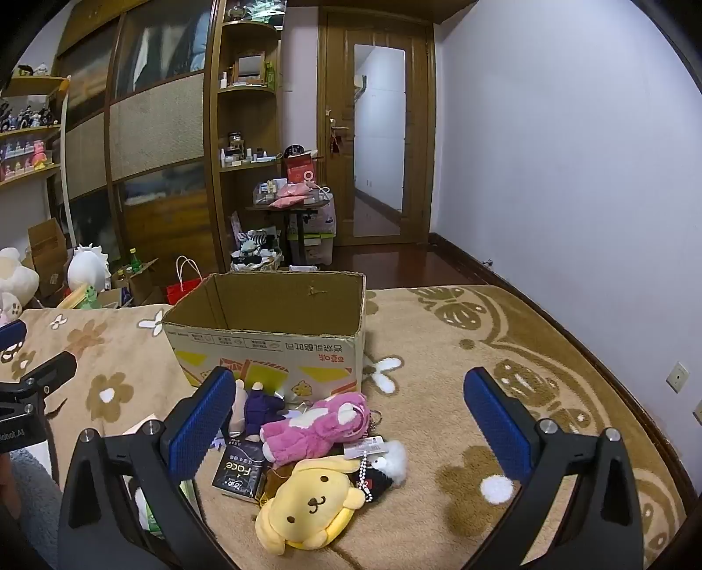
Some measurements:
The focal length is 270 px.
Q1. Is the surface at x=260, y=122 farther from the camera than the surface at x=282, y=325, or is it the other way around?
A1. The surface at x=260, y=122.

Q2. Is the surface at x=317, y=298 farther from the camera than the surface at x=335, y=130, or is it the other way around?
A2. The surface at x=335, y=130.

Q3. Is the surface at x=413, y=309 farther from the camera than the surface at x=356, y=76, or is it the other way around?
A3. The surface at x=356, y=76.

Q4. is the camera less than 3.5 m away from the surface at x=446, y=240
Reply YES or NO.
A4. YES.

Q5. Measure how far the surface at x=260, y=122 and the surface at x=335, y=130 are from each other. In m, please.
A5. 0.60 m.

